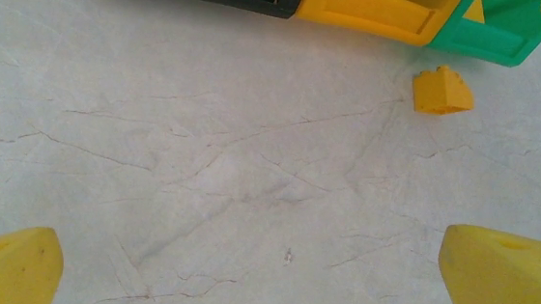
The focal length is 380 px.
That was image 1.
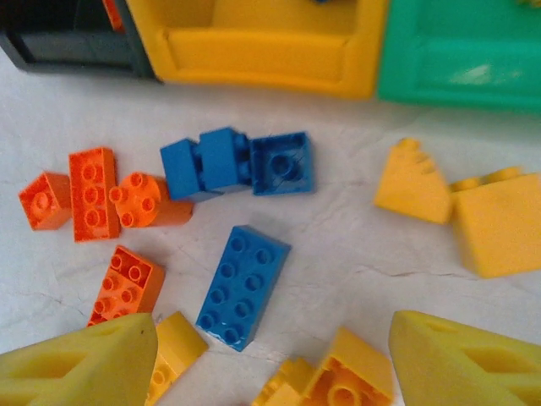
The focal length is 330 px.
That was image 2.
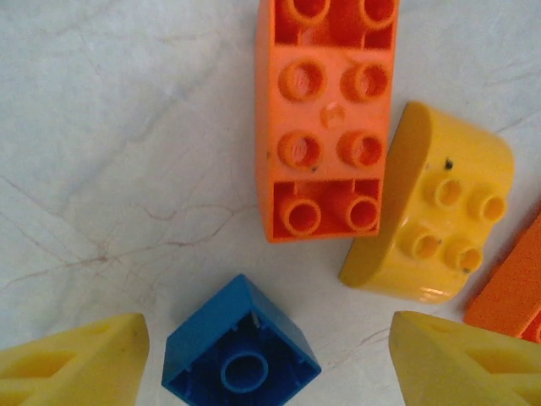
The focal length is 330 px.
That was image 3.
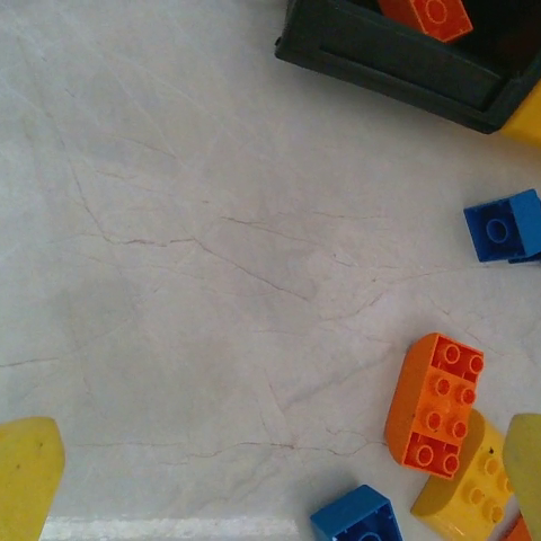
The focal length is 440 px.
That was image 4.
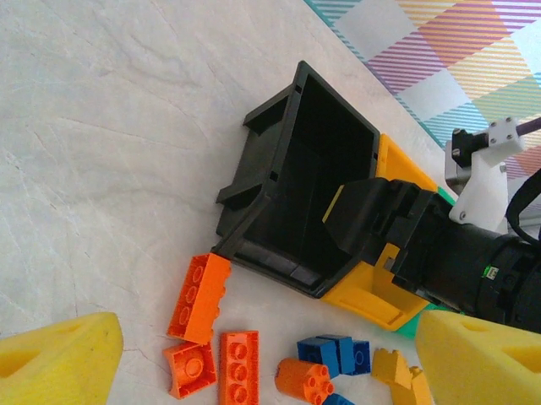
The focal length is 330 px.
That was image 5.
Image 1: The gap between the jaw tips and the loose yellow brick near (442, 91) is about 25 cm.
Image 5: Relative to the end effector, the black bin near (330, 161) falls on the right.
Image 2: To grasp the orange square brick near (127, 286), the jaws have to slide left.
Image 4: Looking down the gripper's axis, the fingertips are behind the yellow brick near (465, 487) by 8 cm.
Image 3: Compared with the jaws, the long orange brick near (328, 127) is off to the right.
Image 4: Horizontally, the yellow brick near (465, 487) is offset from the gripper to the right.
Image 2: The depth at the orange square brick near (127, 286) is 21 cm.
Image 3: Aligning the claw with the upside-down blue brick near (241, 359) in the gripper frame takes 1 cm left and 1 cm down.
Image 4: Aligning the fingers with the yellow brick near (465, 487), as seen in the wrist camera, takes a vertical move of 11 cm down.
